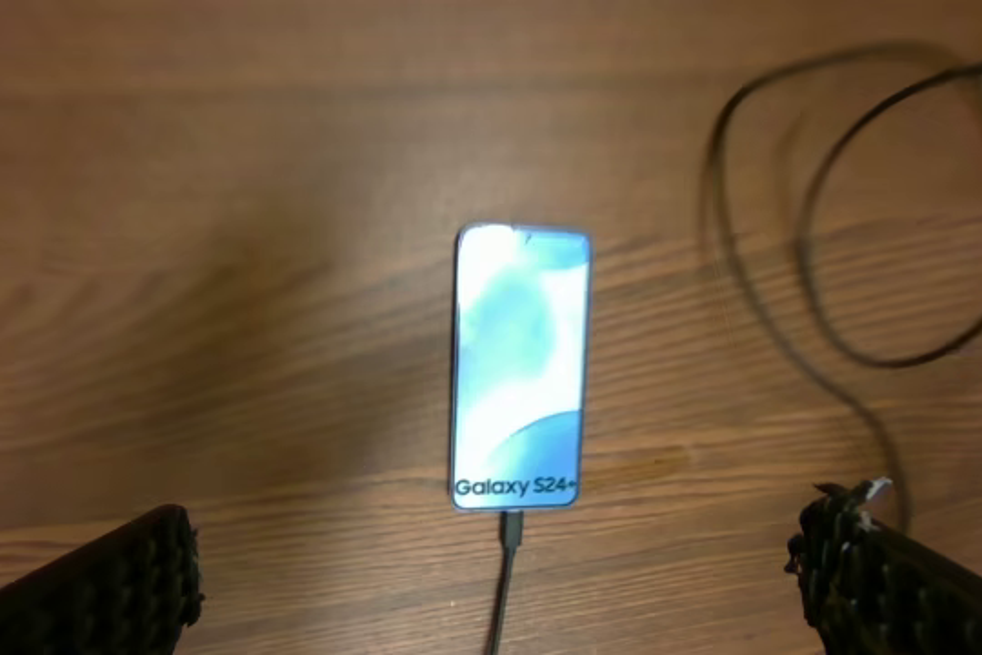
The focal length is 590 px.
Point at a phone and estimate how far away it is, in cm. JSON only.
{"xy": [522, 264], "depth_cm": 32.5}
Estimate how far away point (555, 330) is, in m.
0.332
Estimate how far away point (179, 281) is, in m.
0.299
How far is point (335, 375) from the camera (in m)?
0.319
